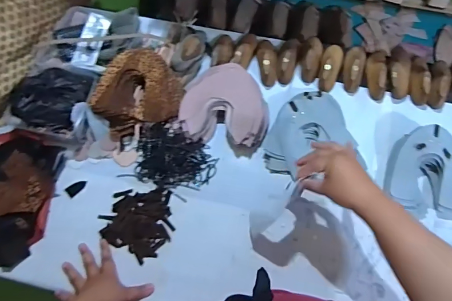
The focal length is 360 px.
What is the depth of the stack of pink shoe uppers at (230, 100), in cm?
82.0
